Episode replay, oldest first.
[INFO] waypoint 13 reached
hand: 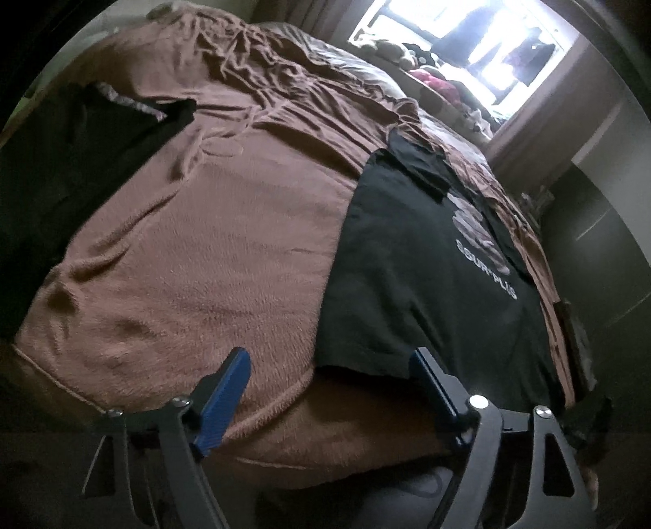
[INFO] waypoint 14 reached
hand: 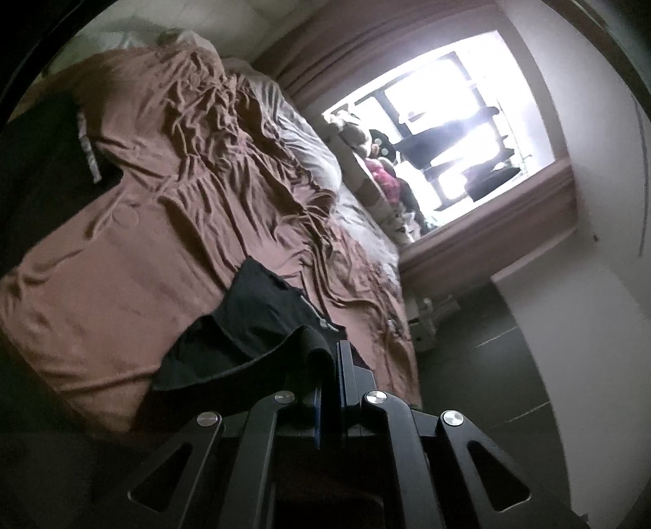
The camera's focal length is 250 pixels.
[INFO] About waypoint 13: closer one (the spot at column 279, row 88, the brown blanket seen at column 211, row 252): The brown blanket seen at column 211, row 252
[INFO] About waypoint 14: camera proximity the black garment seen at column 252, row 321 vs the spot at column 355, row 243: The black garment seen at column 252, row 321
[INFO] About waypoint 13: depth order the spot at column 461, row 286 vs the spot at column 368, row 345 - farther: The spot at column 461, row 286
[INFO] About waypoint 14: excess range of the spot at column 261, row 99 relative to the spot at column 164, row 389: 61.2 cm
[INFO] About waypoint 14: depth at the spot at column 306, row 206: 89.1 cm
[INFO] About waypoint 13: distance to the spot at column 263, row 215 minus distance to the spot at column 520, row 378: -4.6 cm
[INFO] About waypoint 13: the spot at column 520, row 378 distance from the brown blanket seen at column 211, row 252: 40.1 cm
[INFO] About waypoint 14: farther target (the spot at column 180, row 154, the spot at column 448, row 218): The spot at column 448, row 218
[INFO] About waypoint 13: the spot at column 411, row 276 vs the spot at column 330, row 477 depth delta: 12.9 cm
